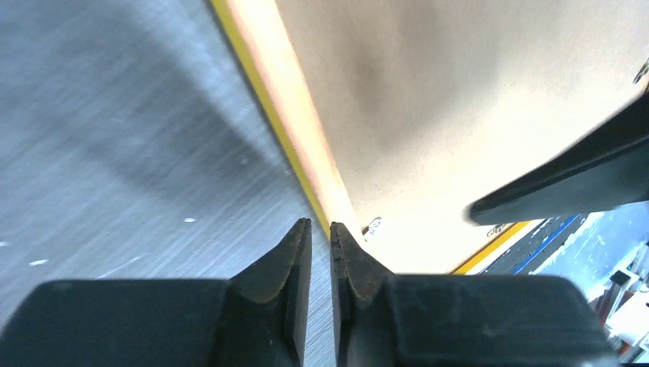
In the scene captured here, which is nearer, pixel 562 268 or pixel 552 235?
pixel 552 235

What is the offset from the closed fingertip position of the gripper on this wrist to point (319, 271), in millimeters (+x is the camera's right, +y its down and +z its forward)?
(-1, 37, 62)

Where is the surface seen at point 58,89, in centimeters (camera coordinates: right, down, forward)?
(-8.3, -3.0, 10.2)

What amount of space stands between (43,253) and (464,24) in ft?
0.685

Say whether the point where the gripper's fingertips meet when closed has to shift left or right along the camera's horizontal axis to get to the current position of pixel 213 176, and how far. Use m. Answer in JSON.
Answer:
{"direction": "left", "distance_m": 0.045}

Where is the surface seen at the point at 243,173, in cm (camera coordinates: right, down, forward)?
(-3.6, -0.6, 14.9)

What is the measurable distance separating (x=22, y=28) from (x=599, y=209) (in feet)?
0.719

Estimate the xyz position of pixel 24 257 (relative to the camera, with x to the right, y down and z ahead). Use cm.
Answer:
(-11.1, 2.7, 12.1)

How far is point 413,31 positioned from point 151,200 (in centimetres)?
13.5

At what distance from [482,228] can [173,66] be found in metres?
0.261

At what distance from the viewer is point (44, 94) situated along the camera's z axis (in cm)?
10.1

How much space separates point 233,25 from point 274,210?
3.46 inches

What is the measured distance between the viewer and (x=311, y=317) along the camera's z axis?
0.234 meters

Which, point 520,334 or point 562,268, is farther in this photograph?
point 562,268

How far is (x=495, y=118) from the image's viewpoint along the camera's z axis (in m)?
0.212

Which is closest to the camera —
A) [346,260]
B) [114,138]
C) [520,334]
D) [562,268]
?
[520,334]

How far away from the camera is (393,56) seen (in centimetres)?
15.0

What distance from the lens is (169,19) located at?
107mm

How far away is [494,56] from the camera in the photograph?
18.4 cm

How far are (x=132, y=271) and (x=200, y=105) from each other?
0.081 metres

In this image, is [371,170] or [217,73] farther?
[371,170]

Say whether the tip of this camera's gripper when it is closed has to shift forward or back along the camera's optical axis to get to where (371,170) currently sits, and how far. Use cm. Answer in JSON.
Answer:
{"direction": "forward", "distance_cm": 2.8}

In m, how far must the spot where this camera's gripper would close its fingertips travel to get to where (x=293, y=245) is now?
0.040

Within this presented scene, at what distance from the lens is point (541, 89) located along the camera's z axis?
0.732 ft

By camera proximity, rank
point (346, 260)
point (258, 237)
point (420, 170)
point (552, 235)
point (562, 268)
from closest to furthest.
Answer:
point (346, 260) → point (258, 237) → point (420, 170) → point (552, 235) → point (562, 268)

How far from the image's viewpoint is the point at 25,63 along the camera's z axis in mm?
95

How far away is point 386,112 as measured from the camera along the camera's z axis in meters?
0.163
